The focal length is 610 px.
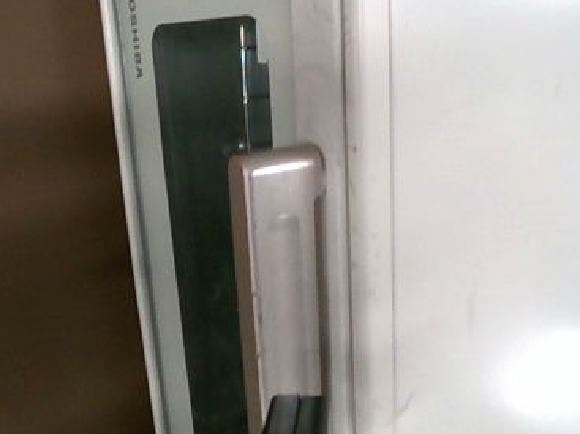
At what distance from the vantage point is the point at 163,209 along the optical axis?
0.30 m

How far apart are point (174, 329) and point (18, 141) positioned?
0.399ft

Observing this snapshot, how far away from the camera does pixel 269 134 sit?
20.7 cm

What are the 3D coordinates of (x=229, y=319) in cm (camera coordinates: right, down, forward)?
(-2.6, 4.5, 27.3)

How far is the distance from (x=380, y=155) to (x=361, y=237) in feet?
0.08

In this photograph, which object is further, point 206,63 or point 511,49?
point 206,63

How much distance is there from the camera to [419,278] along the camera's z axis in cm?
19.7

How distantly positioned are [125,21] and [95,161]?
85 millimetres

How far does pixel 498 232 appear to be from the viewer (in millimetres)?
221

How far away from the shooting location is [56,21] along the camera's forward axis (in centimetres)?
31.6

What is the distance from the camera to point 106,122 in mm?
342

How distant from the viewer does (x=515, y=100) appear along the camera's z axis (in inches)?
8.31

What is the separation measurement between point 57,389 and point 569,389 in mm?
270

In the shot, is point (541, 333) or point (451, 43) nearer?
point (451, 43)

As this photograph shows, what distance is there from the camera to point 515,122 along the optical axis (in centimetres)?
21.4

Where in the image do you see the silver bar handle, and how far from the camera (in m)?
[283, 283], 0.183 m

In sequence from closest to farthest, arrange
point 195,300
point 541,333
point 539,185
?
point 539,185
point 541,333
point 195,300

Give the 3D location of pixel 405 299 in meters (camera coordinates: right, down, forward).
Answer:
(0.037, 0.026, 0.194)
